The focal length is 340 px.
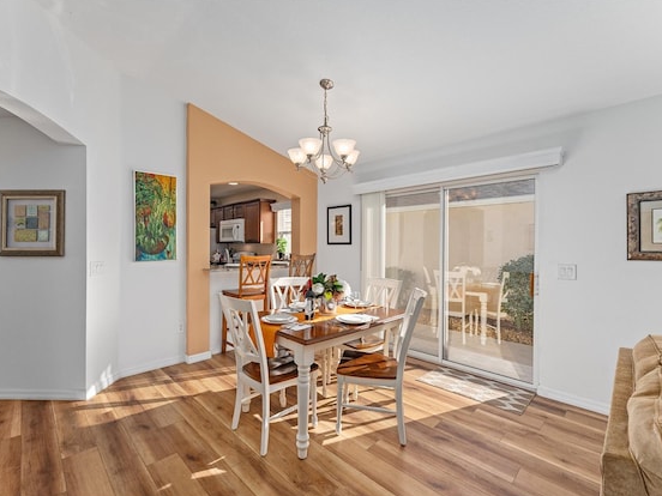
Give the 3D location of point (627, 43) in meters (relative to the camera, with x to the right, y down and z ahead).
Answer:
(1.84, -1.27, 2.18)

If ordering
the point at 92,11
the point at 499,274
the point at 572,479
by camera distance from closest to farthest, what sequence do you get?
the point at 572,479
the point at 92,11
the point at 499,274

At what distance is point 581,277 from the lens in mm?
2937

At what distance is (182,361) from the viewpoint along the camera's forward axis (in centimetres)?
380

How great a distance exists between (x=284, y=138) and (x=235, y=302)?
2.63 meters

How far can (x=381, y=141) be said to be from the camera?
387cm

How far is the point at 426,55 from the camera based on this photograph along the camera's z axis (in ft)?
8.29

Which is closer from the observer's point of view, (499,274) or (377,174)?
(499,274)

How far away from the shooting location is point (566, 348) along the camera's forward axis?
9.92 ft

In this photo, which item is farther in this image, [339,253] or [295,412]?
[339,253]

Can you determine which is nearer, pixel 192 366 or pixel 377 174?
pixel 192 366

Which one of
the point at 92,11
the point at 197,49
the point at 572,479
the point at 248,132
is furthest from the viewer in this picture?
the point at 248,132

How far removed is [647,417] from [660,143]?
2574 millimetres

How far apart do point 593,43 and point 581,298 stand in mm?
1926

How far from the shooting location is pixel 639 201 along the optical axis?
2.65 m

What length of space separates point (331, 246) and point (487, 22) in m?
3.25

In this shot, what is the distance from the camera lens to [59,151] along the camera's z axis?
112 inches

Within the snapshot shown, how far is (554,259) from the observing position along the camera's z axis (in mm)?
3083

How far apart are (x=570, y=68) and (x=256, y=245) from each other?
18.3 ft

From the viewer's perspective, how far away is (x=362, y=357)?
103 inches

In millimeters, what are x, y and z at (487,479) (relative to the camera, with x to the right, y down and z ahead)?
(909, 1353, 2013)

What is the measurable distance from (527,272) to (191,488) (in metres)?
3.22

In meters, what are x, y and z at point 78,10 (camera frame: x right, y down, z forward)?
(-1.87, -1.76, 2.42)
